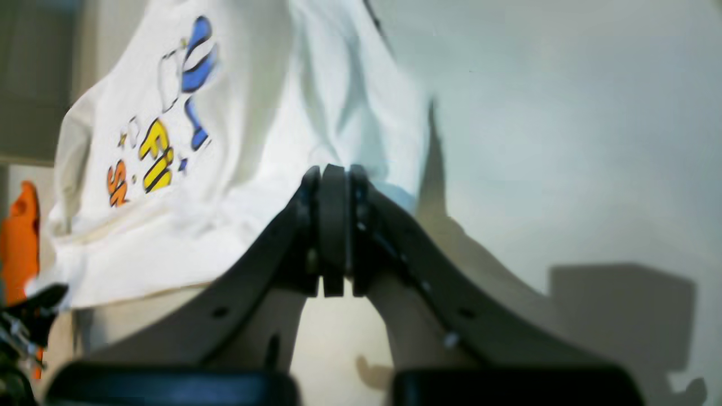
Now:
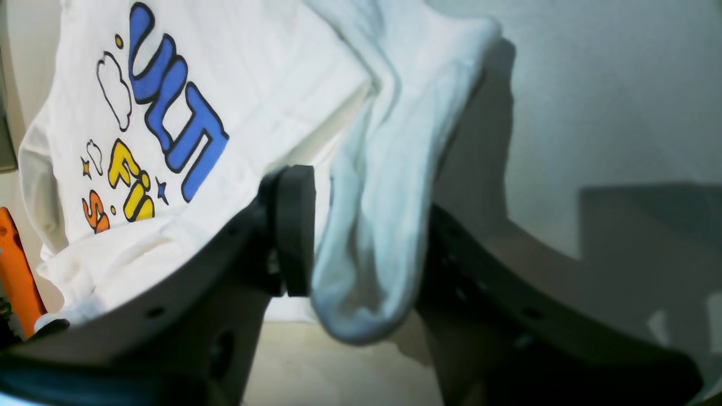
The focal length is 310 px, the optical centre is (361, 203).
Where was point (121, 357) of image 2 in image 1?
on the gripper
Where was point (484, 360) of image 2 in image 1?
on the gripper
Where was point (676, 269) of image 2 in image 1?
out of view
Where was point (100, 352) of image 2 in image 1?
on the gripper
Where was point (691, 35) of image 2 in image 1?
out of view
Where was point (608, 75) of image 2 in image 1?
out of view
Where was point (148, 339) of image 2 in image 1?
on the gripper
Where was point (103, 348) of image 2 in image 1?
on the gripper
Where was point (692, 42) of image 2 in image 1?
out of view
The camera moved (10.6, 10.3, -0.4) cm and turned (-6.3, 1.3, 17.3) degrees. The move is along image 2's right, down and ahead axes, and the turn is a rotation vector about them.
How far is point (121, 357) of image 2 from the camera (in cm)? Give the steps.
In image 1: it moves with the camera, so can't triangulate
Estimated depth ≈ 4.5 cm
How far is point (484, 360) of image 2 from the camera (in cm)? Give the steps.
In image 1: it moves with the camera, so can't triangulate
Estimated depth ≈ 6.4 cm
